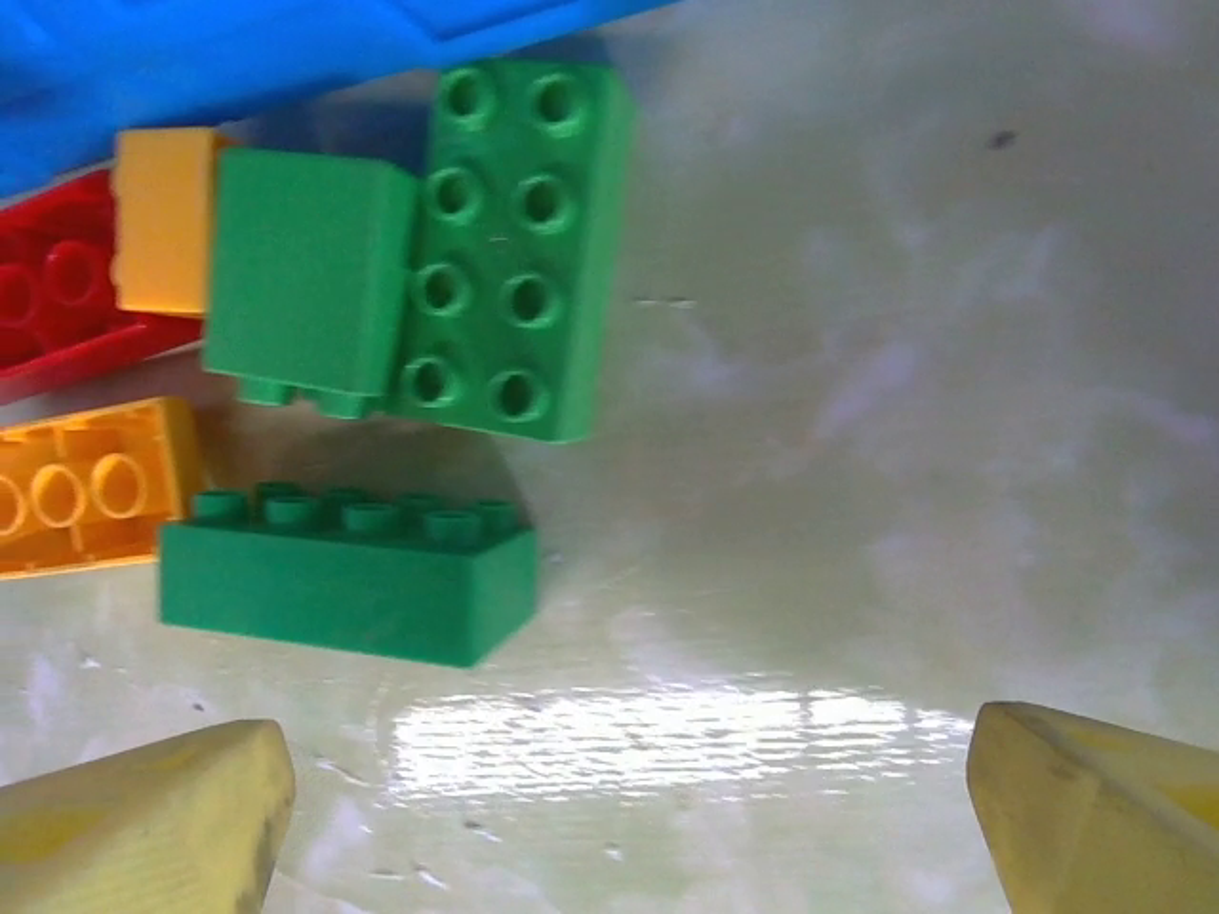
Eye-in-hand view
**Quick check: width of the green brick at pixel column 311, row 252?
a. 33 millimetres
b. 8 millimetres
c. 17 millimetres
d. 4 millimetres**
a

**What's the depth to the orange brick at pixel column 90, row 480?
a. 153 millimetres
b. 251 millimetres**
a

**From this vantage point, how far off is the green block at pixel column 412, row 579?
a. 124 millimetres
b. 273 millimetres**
a

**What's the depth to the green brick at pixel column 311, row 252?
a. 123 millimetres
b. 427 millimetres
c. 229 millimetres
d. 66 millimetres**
a

